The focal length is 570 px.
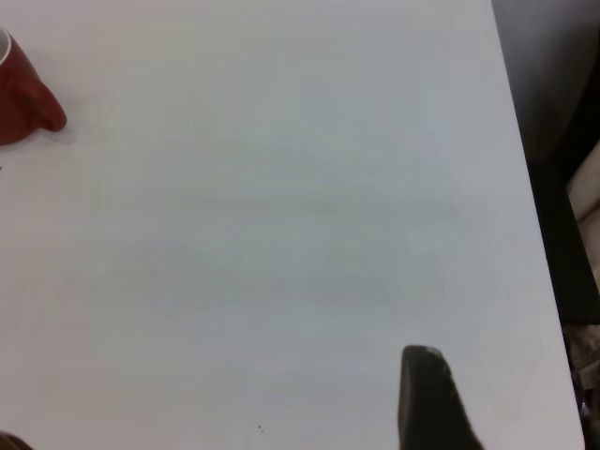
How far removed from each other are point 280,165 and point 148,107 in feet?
0.51

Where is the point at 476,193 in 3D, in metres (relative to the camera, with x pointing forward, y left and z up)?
(0.560, -0.178, 0.036)

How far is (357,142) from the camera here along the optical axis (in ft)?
1.92

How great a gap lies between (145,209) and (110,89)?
15.6 cm

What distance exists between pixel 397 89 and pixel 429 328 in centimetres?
27.2

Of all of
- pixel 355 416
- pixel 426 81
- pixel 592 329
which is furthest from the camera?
pixel 592 329

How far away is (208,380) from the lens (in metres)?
0.46

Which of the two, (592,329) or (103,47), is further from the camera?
(592,329)

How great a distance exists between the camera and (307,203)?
54.8cm

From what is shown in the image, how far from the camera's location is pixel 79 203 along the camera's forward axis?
1.765ft

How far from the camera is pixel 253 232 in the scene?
0.53 meters

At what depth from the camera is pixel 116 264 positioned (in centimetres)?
51.0

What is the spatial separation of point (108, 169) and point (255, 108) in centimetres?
16.2

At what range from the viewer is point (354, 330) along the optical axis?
48.8 cm

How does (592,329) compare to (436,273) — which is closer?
(436,273)

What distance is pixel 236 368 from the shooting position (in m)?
0.47

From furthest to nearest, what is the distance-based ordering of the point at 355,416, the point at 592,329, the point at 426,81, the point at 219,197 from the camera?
the point at 592,329 → the point at 426,81 → the point at 219,197 → the point at 355,416

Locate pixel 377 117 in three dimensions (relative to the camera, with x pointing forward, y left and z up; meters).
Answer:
(0.602, -0.087, 0.118)

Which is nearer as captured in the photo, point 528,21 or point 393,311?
point 393,311

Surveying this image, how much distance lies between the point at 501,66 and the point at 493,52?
0.02 m

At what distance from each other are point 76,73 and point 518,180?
47.3 cm

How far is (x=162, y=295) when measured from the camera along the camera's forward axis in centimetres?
49.7

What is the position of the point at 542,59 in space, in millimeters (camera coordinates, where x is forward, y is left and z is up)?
(1103, -474, 327)
